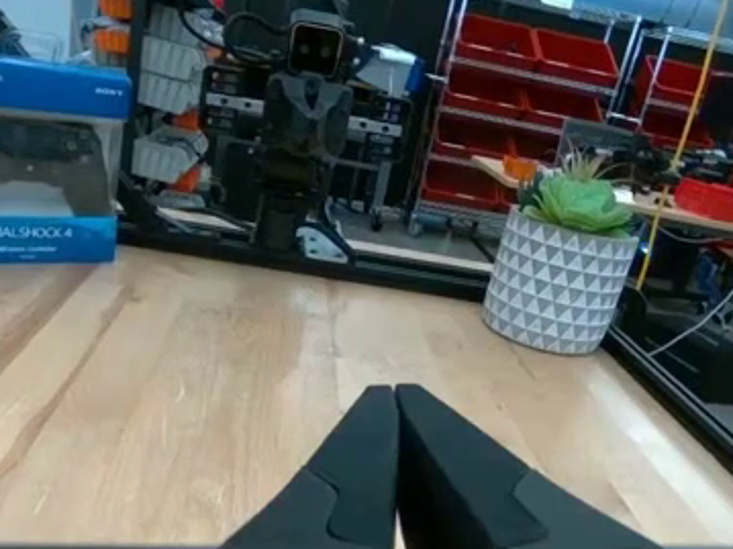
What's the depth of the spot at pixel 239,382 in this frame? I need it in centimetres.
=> 47.5
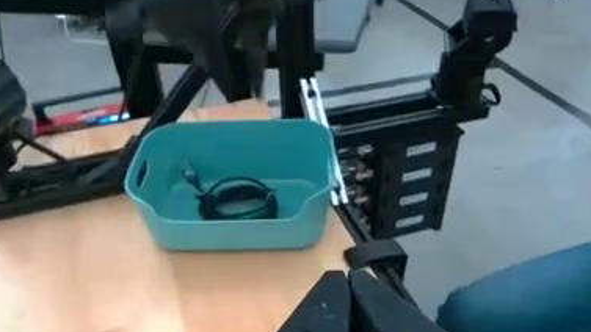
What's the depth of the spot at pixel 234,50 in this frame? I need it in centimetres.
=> 43.3
